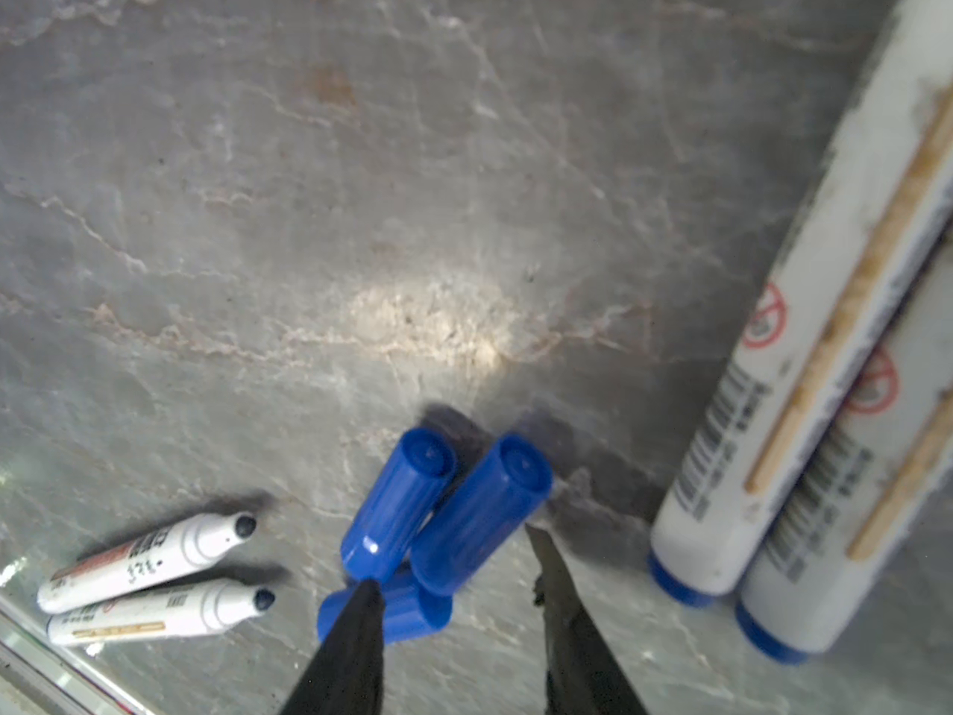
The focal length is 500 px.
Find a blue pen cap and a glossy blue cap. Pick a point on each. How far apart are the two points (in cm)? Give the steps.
Blue pen cap: at (505, 487), depth ≈ 9.1 cm
Glossy blue cap: at (759, 637), depth ≈ 8.1 cm
Gap in the image plane ≈ 4.5 cm
Depth gap = 9.1 - 8.1 = 1.0 cm
Straight-line distance = √(gap in the image plane² + depth gap²) = √(4.5² + 1.0²) = 4.6 cm
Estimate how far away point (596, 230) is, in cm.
8.1
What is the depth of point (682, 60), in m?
0.07
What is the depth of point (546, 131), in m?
0.08
